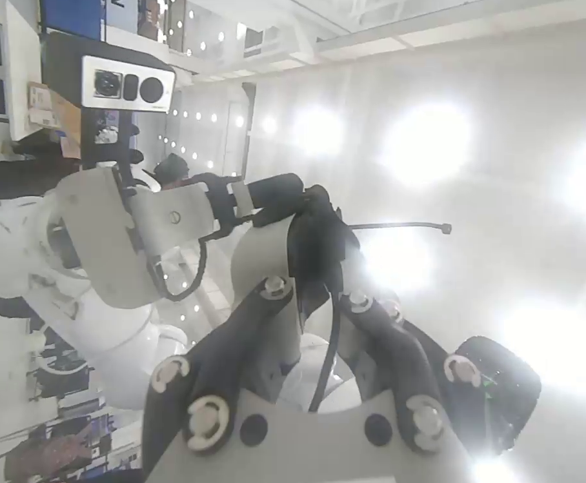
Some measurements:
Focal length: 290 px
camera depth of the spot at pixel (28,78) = 1584 millimeters
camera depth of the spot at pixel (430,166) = 3795 millimeters
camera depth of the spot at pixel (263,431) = 64 millimeters
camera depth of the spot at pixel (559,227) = 2803 millimeters
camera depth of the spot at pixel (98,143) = 222 millimeters
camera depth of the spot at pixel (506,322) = 3242 millimeters
